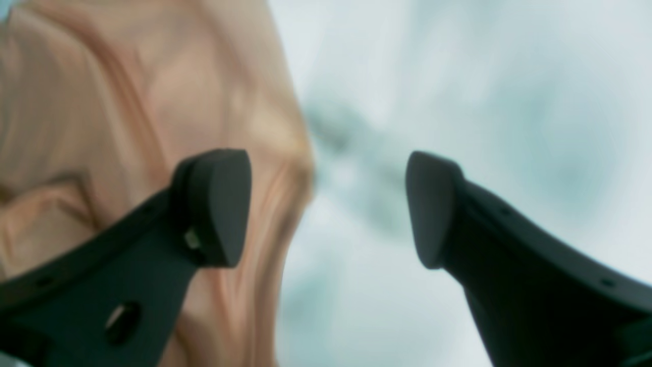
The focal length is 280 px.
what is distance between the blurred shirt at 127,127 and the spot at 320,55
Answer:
0.163 meters
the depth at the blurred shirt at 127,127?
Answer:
0.222 meters
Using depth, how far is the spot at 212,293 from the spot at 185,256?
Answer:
0.135 meters
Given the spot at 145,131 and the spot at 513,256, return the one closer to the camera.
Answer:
The spot at 513,256
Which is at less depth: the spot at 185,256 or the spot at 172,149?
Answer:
The spot at 185,256
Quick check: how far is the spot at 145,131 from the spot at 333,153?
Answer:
0.151 meters
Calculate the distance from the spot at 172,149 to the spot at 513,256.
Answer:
0.232 meters
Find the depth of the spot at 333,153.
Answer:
0.201 meters
